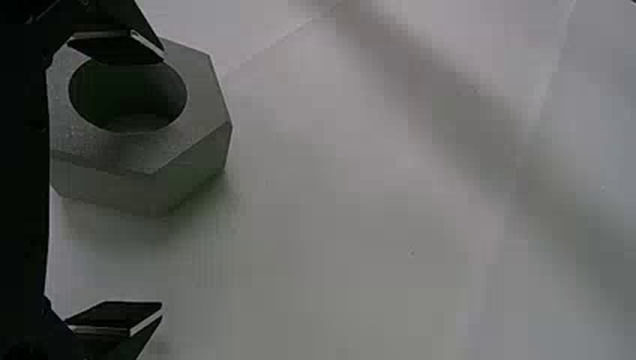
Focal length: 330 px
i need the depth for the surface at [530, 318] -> around 25.2 cm
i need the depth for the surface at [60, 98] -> around 15.1 cm
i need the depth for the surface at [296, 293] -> around 20.3 cm
